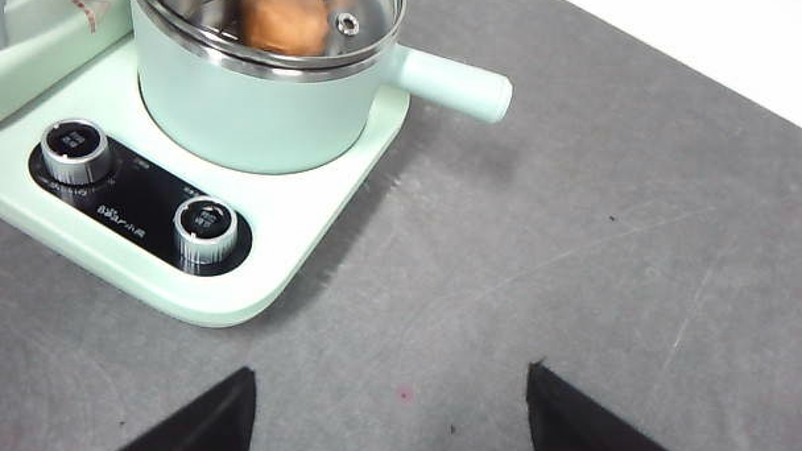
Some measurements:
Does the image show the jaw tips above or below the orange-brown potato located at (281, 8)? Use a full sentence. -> The jaw tips appear below the orange-brown potato located at (281, 8) in the image.
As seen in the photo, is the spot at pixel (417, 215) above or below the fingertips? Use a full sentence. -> The spot at pixel (417, 215) appears above the fingertips in the photo.
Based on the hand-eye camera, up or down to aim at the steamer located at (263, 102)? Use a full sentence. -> As shown by the wrist cam, the gripper reaches the steamer located at (263, 102) in aim by moving up.
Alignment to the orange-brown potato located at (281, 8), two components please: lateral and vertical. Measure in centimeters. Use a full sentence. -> The in-plane displacement between the gripper axis and the orange-brown potato located at (281, 8) amounts to 6.3 centimetres to the left and 7.4 centimetres up.
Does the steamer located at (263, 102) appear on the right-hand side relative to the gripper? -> No
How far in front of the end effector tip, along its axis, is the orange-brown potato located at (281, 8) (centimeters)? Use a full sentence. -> Looking down the gripper's axis, the fingertips are behind the orange-brown potato located at (281, 8) by 26.6 centimetres.
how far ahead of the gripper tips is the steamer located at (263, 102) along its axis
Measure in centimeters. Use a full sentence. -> The approach-axis offset between the TCP and the steamer located at (263, 102) is 22.6 centimetres.
